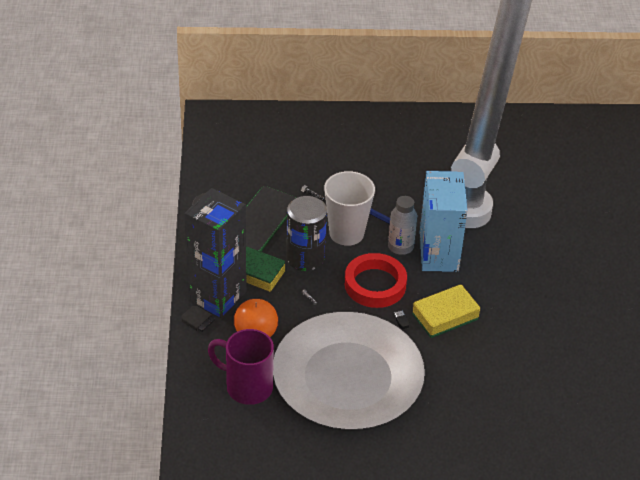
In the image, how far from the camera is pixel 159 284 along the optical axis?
141.51 inches

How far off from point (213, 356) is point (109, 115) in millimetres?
1922

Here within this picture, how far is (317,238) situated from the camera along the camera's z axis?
7.872 feet

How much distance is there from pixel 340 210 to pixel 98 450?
43.11 inches

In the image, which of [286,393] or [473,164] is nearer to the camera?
[286,393]

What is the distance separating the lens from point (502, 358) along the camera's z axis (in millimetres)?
2328

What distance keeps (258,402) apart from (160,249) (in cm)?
148.9

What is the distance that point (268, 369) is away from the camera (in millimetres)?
2206

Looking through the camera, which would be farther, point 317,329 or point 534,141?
point 534,141

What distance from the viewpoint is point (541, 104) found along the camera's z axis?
2791 mm

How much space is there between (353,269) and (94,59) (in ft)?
6.653

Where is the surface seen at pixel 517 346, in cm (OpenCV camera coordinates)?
(32.4, 17.5, 234.7)

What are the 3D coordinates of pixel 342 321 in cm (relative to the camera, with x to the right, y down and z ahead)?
(3.7, 13.4, 235.1)

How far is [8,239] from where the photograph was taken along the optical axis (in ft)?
12.103

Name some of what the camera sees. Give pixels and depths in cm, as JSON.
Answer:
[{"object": "mug", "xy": [247, 365], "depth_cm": 217.6}, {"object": "cup", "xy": [348, 206], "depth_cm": 241.5}]

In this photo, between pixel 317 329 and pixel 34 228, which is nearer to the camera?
pixel 317 329

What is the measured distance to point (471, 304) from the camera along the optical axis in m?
2.369

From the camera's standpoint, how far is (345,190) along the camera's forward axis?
2.496 meters
